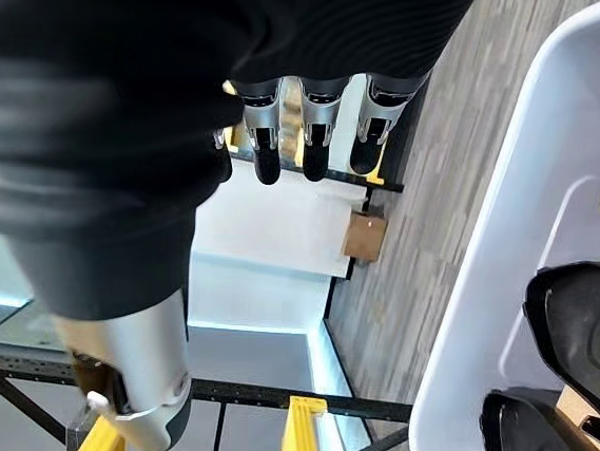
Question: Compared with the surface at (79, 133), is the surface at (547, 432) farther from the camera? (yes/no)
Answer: Yes

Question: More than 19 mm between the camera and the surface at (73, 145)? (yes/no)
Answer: Yes

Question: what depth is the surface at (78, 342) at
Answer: 63 mm

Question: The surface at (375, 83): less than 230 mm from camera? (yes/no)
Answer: Yes

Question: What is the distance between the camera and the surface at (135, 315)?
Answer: 62 mm

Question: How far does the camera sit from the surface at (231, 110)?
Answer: 61 mm

